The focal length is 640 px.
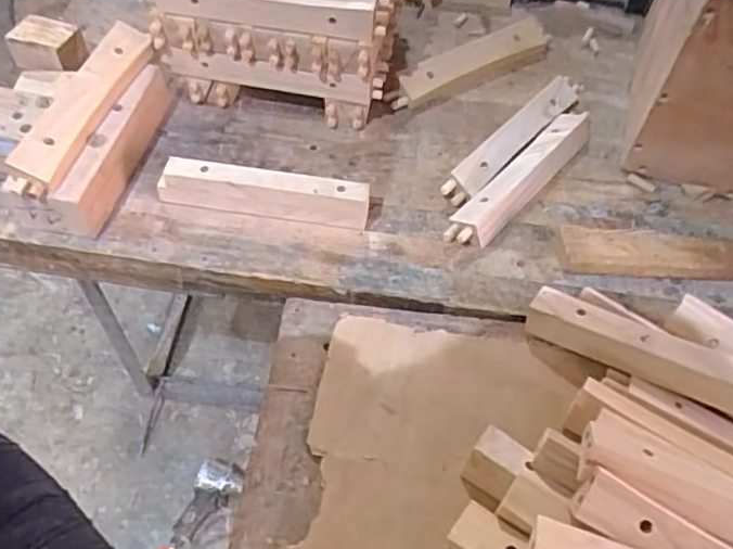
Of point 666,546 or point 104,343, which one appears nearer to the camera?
point 666,546

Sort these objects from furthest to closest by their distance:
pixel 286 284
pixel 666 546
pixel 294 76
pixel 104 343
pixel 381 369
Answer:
pixel 104 343 > pixel 294 76 > pixel 286 284 > pixel 381 369 > pixel 666 546

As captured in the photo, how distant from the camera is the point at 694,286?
0.685 m

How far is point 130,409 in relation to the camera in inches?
54.40

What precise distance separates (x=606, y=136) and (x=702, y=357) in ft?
1.135

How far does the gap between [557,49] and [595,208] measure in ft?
0.965

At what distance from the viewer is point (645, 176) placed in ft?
2.515

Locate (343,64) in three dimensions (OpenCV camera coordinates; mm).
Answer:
(-27, -242, 734)

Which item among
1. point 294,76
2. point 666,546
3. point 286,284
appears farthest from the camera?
point 294,76

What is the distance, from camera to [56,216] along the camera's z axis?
0.670 meters

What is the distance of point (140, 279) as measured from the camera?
0.706m

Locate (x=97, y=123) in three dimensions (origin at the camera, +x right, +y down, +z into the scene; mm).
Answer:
(-301, -169, 717)

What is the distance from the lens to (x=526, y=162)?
2.447 feet

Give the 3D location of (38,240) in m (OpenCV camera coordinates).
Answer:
(-0.350, -0.037, 0.687)

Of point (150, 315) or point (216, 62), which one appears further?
point (150, 315)

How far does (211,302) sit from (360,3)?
943 mm

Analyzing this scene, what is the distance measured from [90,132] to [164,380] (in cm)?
81.1

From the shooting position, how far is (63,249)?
0.688 meters

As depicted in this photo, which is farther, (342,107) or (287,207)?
(342,107)

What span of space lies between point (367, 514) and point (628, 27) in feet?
2.696

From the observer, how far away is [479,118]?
32.44 inches

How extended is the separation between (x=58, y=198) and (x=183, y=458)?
2.721ft

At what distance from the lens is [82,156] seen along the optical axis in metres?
0.688
